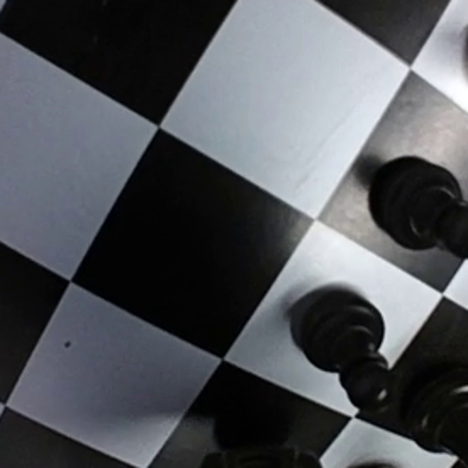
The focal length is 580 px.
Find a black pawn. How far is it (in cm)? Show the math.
Pixel: (416, 199)
Endpoints: (399, 242), (457, 184)
Apparent size = √((457 − 399)² + (242 − 184)²) = 82 px
True size ≈ 1.4 cm
Depth = focal length × true size / apparent size = 580 × 1.4 / 82 = 9.9 cm
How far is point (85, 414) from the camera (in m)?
0.104
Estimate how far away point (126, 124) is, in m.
0.093
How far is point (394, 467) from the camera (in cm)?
11.7
